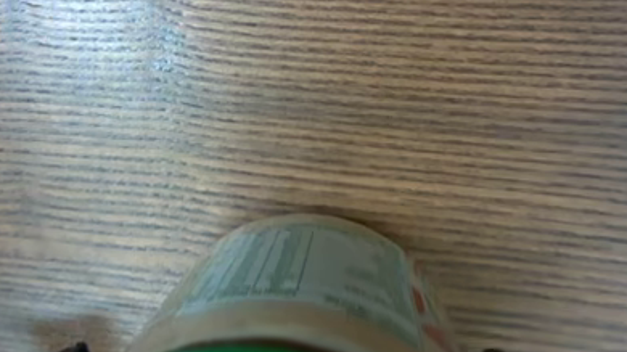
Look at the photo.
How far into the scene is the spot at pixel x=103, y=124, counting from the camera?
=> Depth: 12.9 cm.
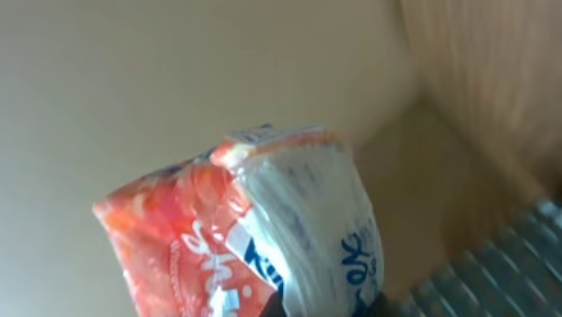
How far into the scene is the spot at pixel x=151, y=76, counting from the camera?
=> Depth: 42.3 cm.
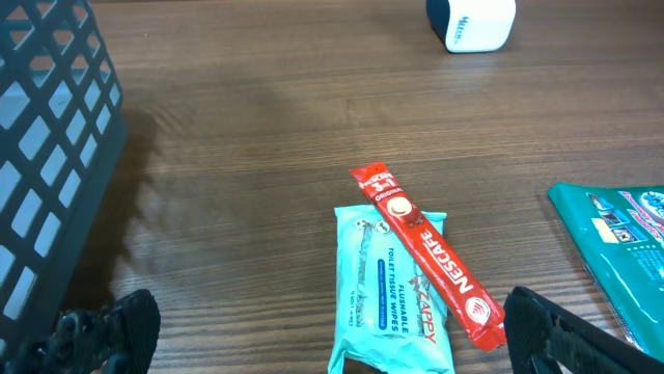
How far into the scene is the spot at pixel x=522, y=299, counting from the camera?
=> Depth: 8.7 cm.
